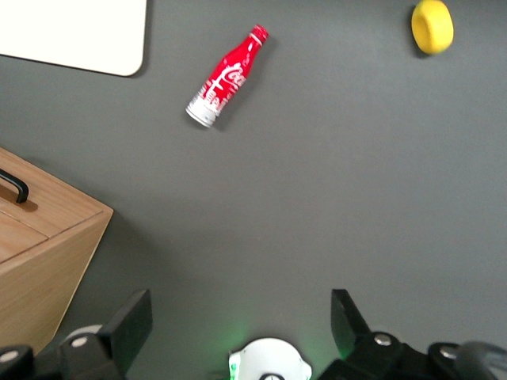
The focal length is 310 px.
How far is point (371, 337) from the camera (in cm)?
9.7
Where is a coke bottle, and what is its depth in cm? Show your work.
Pixel: (227, 77)
Opposite edges: (195, 120), (264, 28)
Apparent span = √((264 - 195)² + (120 - 28)²) = 115 px
Real span ≈ 18.9 cm
Distance = focal length × real span / apparent span = 310 × 18.9 / 115 = 50.9 cm
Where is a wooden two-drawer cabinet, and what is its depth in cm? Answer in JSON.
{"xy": [40, 253], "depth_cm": 41.5}
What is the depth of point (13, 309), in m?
0.43
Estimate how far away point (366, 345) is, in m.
0.09
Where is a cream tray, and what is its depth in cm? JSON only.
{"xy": [71, 36], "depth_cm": 54.1}
